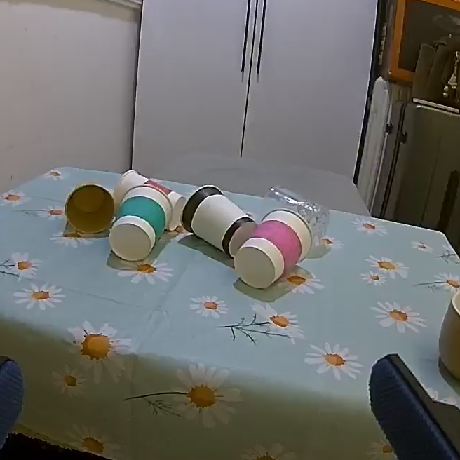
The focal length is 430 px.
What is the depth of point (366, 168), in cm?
163.8
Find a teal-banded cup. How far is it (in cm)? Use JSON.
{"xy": [146, 209], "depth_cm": 53.8}
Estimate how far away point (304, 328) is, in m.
0.424
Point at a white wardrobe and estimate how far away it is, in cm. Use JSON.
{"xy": [259, 19], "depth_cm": 160.1}
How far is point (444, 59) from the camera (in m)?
1.107
